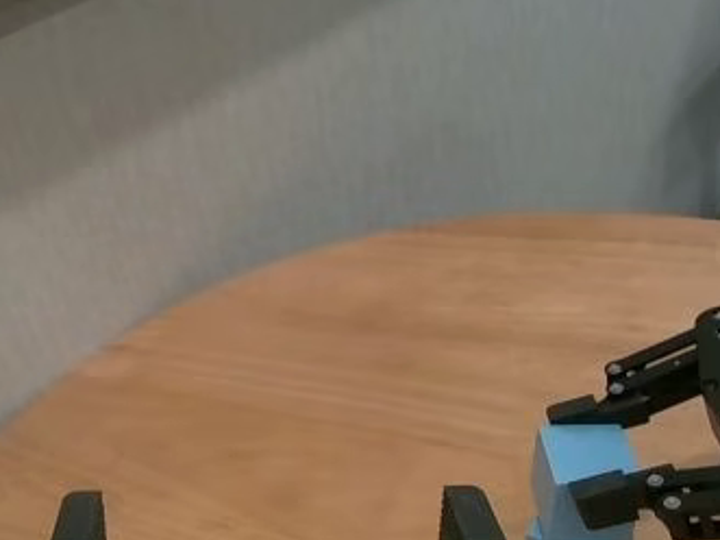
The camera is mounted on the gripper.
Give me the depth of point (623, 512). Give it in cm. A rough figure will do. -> About 30cm
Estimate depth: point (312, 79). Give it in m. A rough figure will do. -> About 0.66m
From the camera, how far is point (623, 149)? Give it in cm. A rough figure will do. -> About 114cm
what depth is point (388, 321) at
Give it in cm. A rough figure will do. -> About 53cm
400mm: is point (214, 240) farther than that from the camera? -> Yes
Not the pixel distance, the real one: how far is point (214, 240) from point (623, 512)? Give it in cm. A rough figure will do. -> About 38cm
